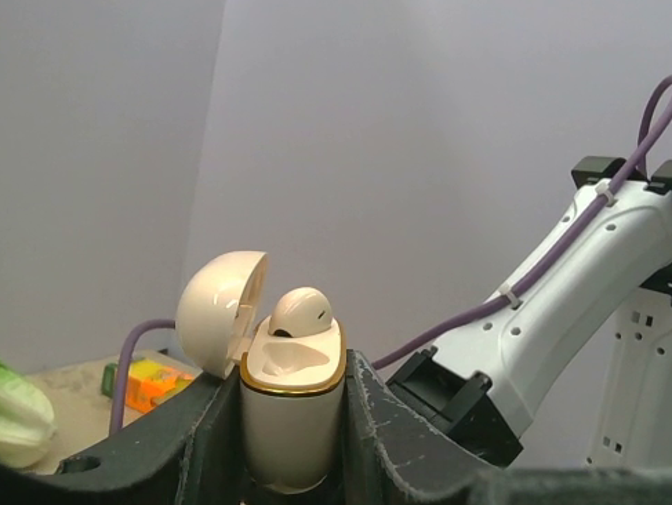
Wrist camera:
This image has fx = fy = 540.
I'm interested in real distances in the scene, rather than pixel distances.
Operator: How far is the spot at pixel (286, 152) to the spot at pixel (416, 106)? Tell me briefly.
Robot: ~23.7 centimetres
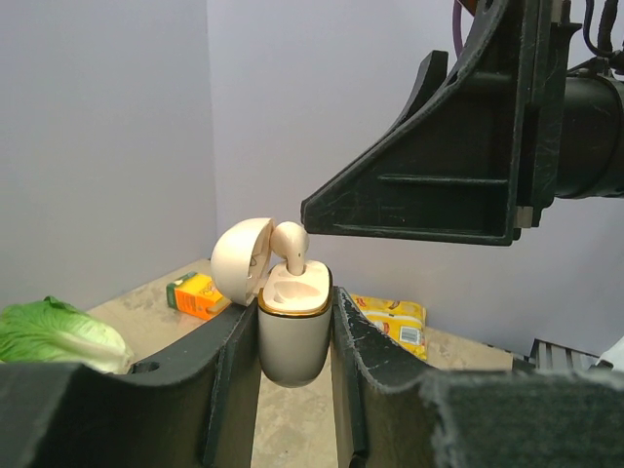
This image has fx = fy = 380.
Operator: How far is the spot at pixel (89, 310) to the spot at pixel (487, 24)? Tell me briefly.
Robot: ~76.9 centimetres
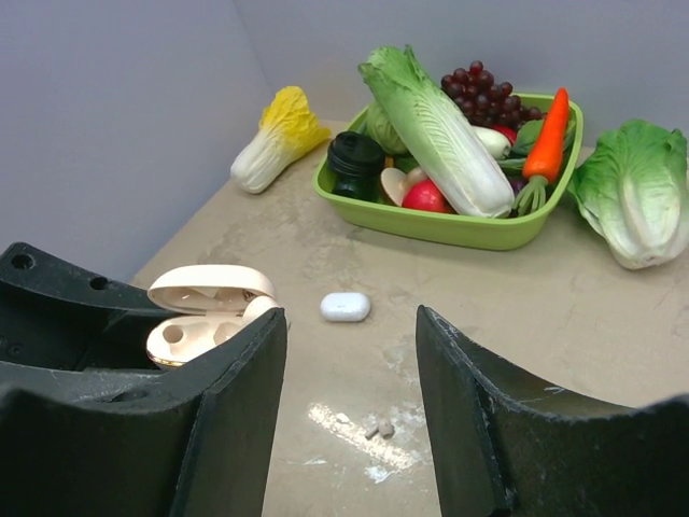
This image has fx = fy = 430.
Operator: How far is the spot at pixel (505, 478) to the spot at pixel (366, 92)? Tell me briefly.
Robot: ~82.0 centimetres
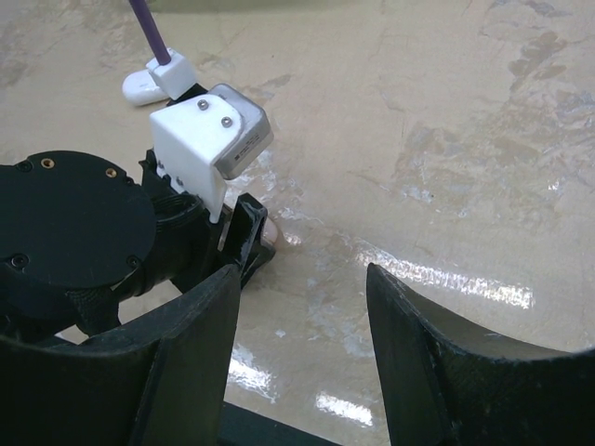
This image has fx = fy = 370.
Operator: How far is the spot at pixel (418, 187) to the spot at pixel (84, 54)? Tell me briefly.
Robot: ~47.0 centimetres
